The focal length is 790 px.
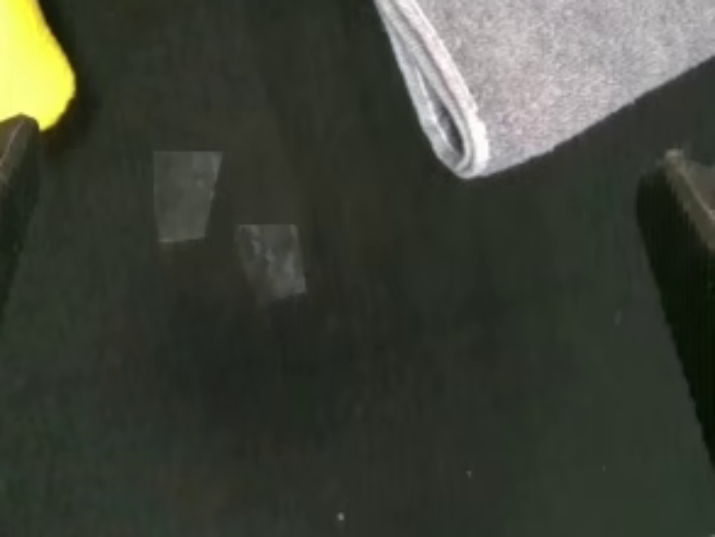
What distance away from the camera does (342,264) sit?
0.265 meters

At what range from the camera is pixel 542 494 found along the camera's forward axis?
1.027 ft

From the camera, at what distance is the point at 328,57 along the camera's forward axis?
0.831 ft

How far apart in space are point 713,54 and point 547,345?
130 millimetres

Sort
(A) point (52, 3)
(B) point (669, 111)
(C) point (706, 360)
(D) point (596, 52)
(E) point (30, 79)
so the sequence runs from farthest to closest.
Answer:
(B) point (669, 111) > (D) point (596, 52) > (A) point (52, 3) > (E) point (30, 79) > (C) point (706, 360)

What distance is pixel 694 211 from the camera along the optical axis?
10.9 cm

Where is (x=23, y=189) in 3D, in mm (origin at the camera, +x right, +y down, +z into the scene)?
(-49, -11, 109)

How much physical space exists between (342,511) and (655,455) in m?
0.135

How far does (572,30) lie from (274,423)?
0.168 m

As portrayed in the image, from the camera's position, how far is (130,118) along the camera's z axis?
23.0 centimetres

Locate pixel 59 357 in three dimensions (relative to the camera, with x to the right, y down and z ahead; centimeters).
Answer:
(-9.0, 2.7, 23.1)

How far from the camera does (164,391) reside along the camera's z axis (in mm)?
246

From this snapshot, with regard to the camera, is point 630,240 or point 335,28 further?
point 630,240

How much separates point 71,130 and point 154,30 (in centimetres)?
3.9

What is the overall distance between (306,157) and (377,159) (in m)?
0.025

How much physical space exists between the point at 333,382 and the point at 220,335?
0.043 m

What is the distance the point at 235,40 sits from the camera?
24.0cm

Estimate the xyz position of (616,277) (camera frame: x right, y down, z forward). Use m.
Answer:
(0.096, 0.003, 0.313)

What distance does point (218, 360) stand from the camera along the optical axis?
25.2 cm

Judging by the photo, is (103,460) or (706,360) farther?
(103,460)

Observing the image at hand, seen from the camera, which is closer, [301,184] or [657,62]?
[301,184]

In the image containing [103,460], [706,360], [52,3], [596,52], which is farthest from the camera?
[596,52]

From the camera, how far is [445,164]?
0.907 feet
